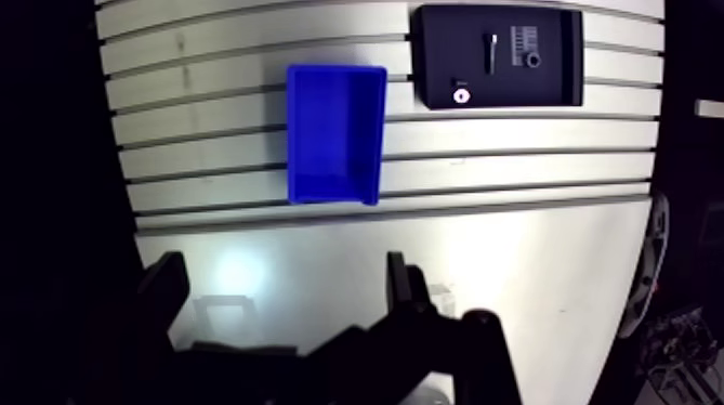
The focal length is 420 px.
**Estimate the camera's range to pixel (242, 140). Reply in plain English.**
Roughly 504 millimetres from the viewpoint.

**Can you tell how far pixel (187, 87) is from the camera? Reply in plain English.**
About 474 millimetres.

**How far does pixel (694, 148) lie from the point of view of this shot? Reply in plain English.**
About 1509 millimetres.

